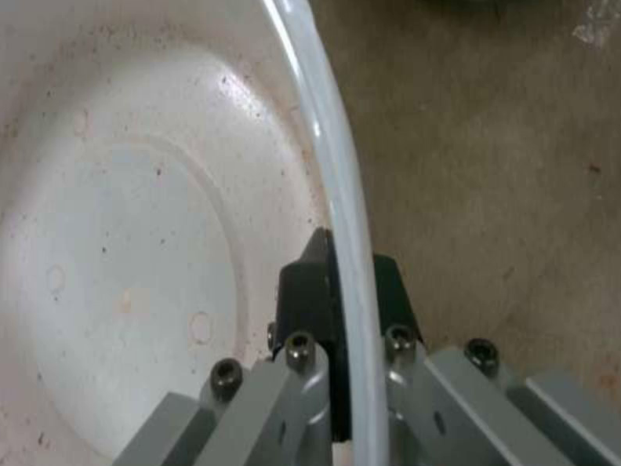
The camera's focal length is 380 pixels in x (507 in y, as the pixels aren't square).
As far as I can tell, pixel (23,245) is 7.7 in from the camera.
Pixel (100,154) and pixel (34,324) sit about 3.0 in from each other.
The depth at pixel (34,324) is 7.7 in.
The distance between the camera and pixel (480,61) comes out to 23.3 in.
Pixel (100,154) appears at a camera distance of 7.6 in.
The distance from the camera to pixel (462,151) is 24.1 in.
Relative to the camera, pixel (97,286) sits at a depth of 7.7 in.
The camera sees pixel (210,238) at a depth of 7.4 in.
